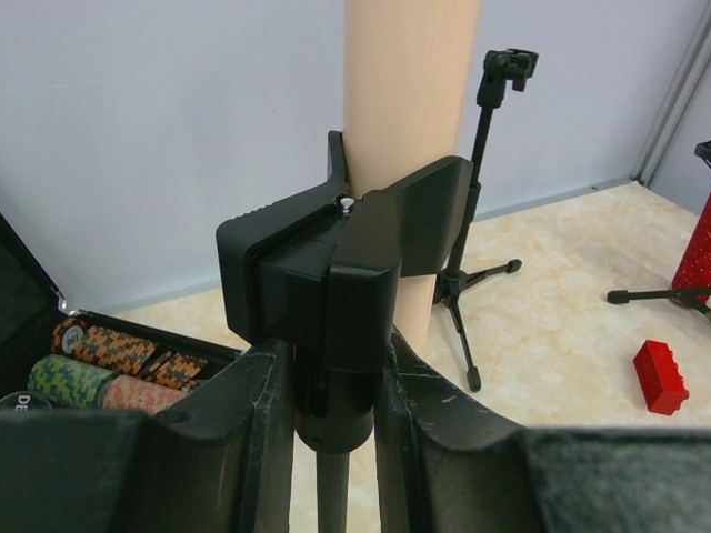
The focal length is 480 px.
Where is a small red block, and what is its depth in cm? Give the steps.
Location: (657, 369)
Edges: (644, 343), (673, 412)
Size in pixels = √((673 − 644)² + (412 − 343)²) = 75 px
Real size ≈ 6.7 cm
Depth = focal length × real size / size in pixels = 480 × 6.7 / 75 = 42.9 cm
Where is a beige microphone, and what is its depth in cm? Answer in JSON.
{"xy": [409, 38], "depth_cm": 10.9}
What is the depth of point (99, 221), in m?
0.498
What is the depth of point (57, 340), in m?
0.444
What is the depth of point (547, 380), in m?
0.467
